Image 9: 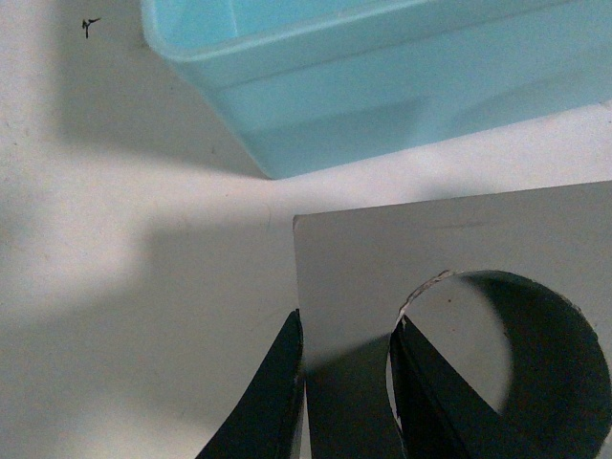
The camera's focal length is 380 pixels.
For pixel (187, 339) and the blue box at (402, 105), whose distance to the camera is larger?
Pixel (187, 339) is more distant.
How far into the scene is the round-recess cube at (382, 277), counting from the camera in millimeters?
The round-recess cube at (382, 277) sits about 94 millimeters away.
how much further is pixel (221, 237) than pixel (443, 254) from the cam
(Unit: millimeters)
Estimated 100 millimeters.
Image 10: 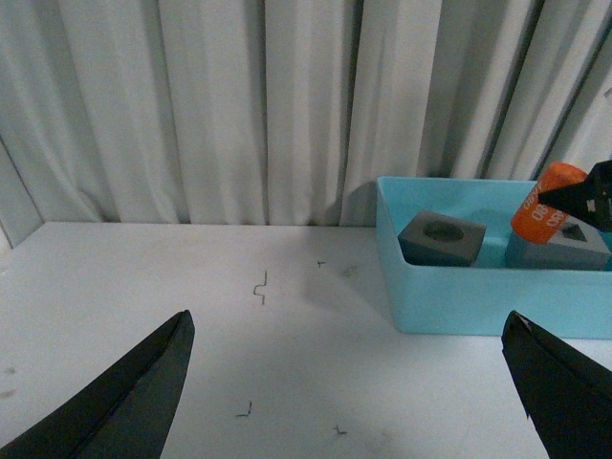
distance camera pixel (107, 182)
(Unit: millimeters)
I'd say 602 millimeters.
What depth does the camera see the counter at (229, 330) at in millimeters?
Roughly 452 millimeters.
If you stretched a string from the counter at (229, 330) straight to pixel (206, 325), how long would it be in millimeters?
Estimated: 31 millimeters.
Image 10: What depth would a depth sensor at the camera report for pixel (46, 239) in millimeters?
Looks like 614 millimeters.
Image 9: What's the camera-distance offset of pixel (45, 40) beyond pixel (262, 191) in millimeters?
About 43 millimeters.
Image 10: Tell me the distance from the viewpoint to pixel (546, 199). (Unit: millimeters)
About 397 millimeters.
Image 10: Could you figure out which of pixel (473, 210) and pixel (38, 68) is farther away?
Pixel (473, 210), by depth.
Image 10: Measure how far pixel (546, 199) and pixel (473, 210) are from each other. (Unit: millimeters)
approx 212 millimeters
